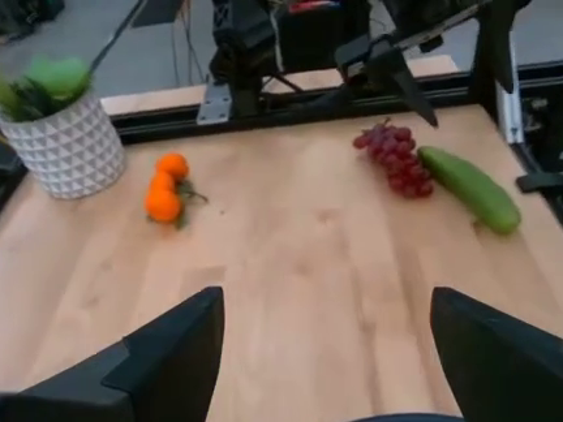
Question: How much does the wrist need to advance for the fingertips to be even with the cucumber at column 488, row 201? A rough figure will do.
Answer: The cucumber at column 488, row 201 is 0.35 meters ahead.

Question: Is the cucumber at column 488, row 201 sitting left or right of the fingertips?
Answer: The cucumber at column 488, row 201? right.

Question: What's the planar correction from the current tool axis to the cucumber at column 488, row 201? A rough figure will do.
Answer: Move the gripper 0.21 meters right and 0.06 meters down.

